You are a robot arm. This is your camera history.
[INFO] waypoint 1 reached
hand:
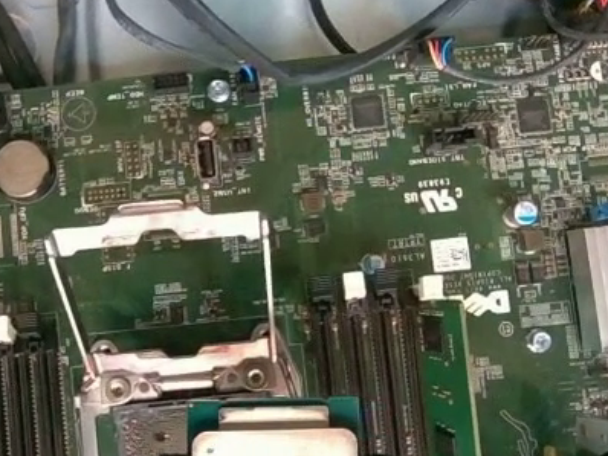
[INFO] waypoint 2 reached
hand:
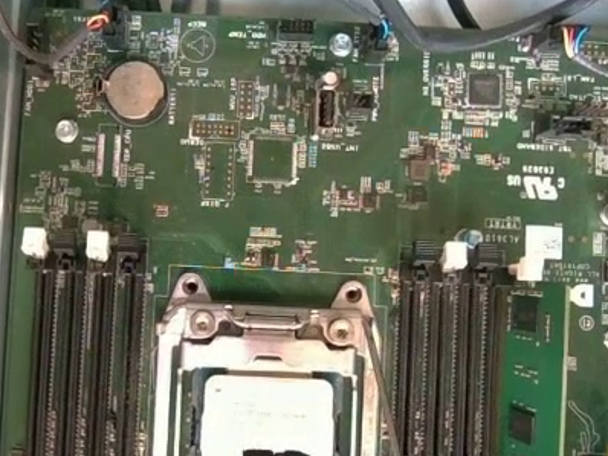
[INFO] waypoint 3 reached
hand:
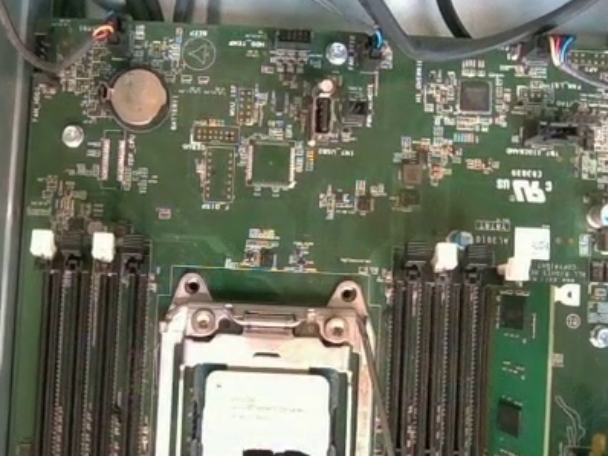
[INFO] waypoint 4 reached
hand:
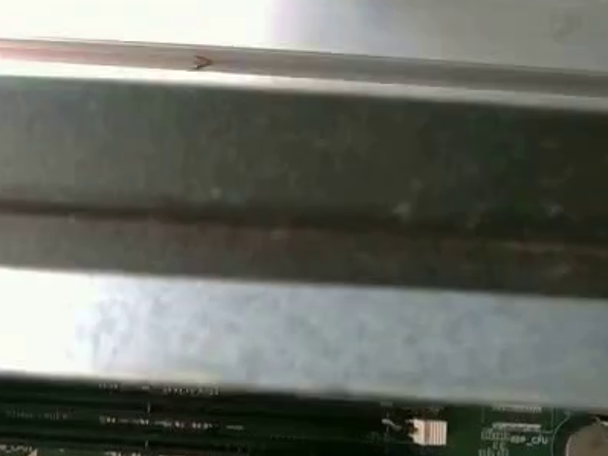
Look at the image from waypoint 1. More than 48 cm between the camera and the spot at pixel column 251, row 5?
no
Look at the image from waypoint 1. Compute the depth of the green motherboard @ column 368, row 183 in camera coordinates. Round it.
22 cm, roughly.
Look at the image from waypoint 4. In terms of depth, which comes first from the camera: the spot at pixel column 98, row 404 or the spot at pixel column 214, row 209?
The spot at pixel column 214, row 209 is the nearer one.
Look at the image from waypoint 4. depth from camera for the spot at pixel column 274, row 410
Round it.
18 cm, roughly.
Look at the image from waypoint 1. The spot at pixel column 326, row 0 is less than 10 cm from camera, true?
no
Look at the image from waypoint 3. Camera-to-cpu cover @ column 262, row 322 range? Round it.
21 cm from the camera.
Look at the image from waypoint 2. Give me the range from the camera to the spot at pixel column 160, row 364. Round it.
Somewhere near 20 cm.
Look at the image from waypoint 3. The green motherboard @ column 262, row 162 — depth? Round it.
22 cm or so.
